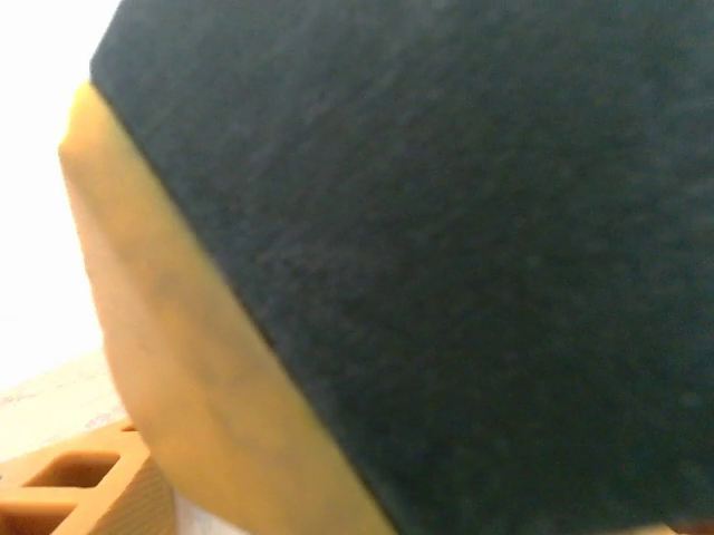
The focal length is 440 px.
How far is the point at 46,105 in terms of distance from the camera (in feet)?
1.468

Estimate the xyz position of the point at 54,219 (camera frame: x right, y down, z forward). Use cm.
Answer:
(-33.7, -5.2, 48.6)

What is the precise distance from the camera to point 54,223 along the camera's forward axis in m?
0.488

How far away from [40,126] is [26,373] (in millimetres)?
293

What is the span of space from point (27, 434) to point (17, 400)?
0.062 meters

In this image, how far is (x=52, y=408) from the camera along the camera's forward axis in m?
0.469

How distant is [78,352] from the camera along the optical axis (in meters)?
0.550

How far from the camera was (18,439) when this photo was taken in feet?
1.430

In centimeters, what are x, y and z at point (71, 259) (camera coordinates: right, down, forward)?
(-33.4, -0.7, 51.3)

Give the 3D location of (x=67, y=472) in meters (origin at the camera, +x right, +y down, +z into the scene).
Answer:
(-0.048, 0.035, 0.072)

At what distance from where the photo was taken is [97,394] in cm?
48.5

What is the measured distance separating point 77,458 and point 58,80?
50.7 cm

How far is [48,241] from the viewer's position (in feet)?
1.611

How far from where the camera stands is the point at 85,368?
1.711 ft

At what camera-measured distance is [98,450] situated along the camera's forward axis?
0.240 ft

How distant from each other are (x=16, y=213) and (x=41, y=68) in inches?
6.06
